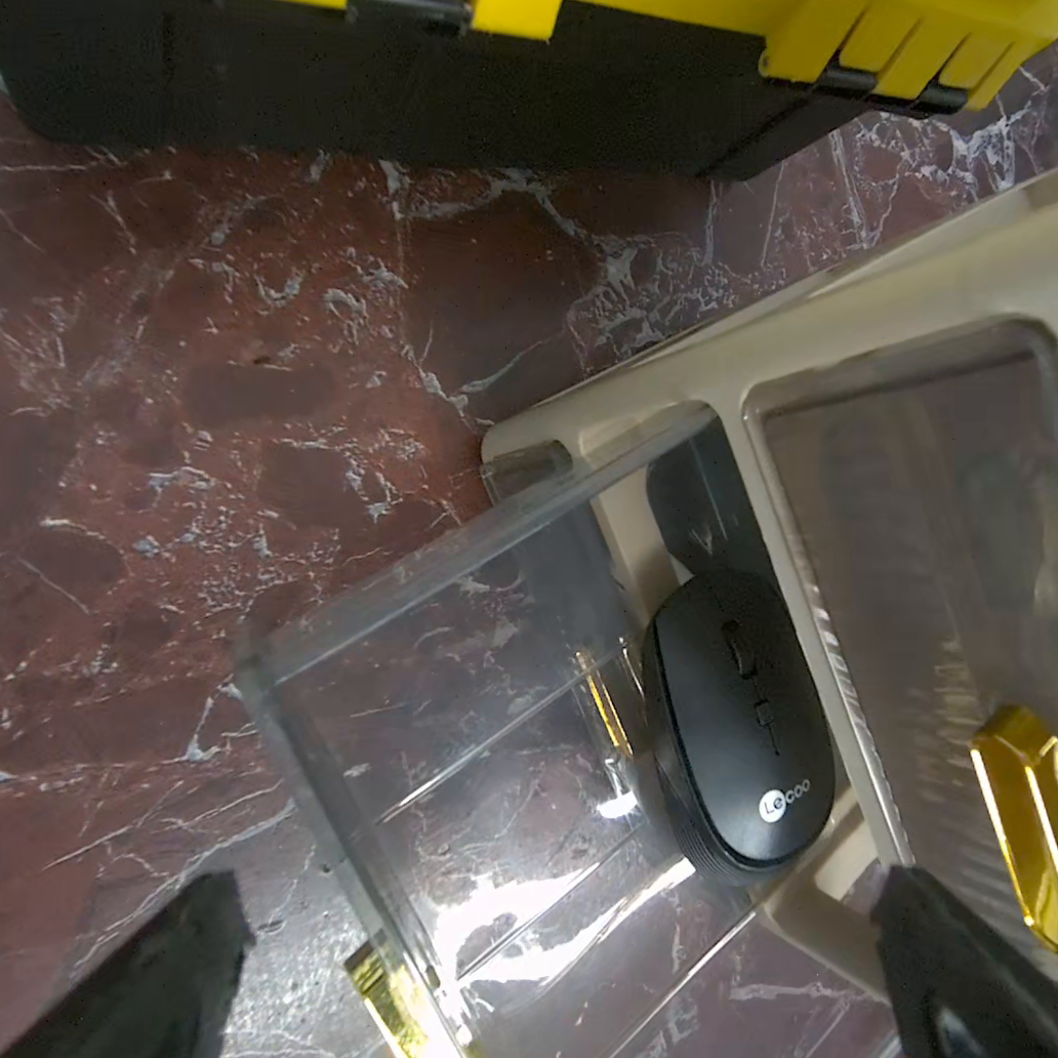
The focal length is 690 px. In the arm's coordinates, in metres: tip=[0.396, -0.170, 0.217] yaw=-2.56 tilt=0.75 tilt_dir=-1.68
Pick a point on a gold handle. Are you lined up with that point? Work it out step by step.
Gold handle: pixel (1022, 762)
Where the gripper would land if lowered vertically: (295, 691)
Offset right in the picture ≈ 0.093 m
Offset up in the picture ≈ 0.008 m (measured in the arm's xy plane; from this camera angle, the point appears below the landing spot)
Picture right, in the arm's axes = (cos(yaw), sin(yaw)) = (cos(-2.56), sin(-2.56)) = (-0.836, -0.549)
Picture up, in the arm's axes = (-sin(yaw), cos(yaw)) = (0.549, -0.836)
Move = offset right · picture right + offset up · picture up = 0.093 · (-0.836, -0.549) + 0.008 · (0.549, -0.836) = (-0.073, -0.058) m
New position = tip + move = (0.396, -0.170) + (-0.073, -0.058) = (0.323, -0.228) m
Length of the move = √((-0.073)² + (-0.058)²) = 0.093 m
Lined up (within 0.02 m)? 0.093 ≥ 0.02, so no
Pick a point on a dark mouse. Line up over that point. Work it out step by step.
Dark mouse: pixel (741, 749)
Where the gripper would land if lowered vertically: (295, 691)
Offset right in the picture ≈ 0.116 m
Offset up in the picture ≈ -0.011 m
Picture right, in the arm's axes = (cos(yaw), sin(yaw)) = (cos(-2.56), sin(-2.56)) = (-0.836, -0.549)
Picture up, in the arm's axes = (-sin(yaw), cos(yaw)) = (0.549, -0.836)
Move = offset right · picture right + offset up · picture up = 0.116 · (-0.836, -0.549) + (-0.011) · (0.549, -0.836) = (-0.103, -0.054) m
New position = tip + move = (0.396, -0.170) + (-0.103, -0.054) = (0.293, -0.224) m
Length of the move = √((-0.103)² + (-0.054)²) = 0.116 m
Already lined up (within 0.02 m)? 0.116 ≥ 0.02, so no
